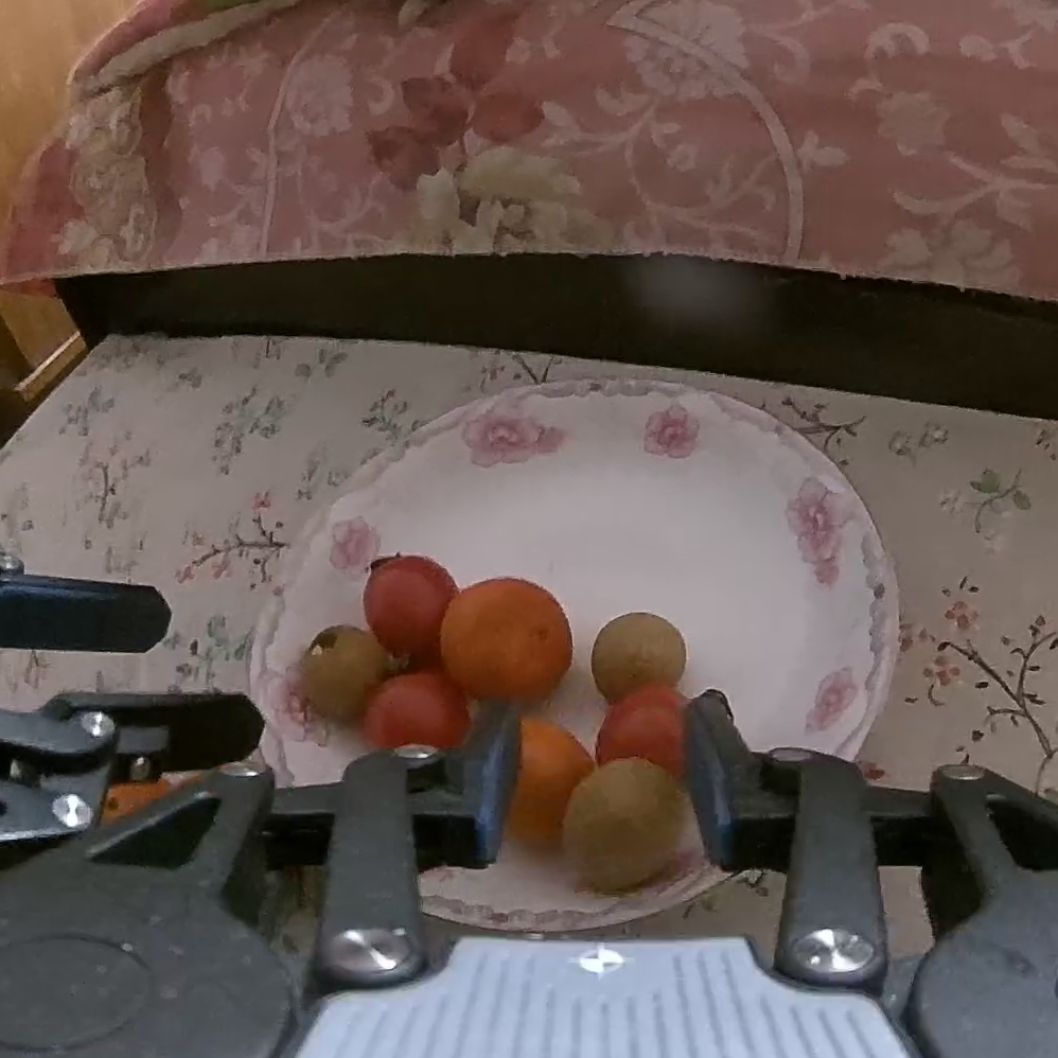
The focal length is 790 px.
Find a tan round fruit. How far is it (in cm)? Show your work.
Pixel: (641, 650)
Opposite edges: (591, 665), (683, 641)
Apparent size = sqrt((683 - 591)^2 + (665 - 641)^2) = 95 px
Real size ≈ 2.6 cm
Distance from the camera = focal length * real size / apparent size = 790 * 2.6 / 95 = 21.6 cm
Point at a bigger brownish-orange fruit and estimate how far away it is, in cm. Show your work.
Pixel: (506, 640)
Opposite edges: (440, 640), (570, 640)
Apparent size = 570 - 440 = 130 px
Real size ≈ 3.6 cm
Distance from the camera = focal length * real size / apparent size = 790 * 3.6 / 130 = 21.9 cm
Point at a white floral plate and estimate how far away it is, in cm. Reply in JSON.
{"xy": [658, 497], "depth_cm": 26.4}
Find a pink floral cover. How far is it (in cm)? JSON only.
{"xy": [830, 109], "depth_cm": 23.0}
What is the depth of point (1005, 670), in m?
0.21
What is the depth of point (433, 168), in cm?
29.3
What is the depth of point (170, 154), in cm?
34.5
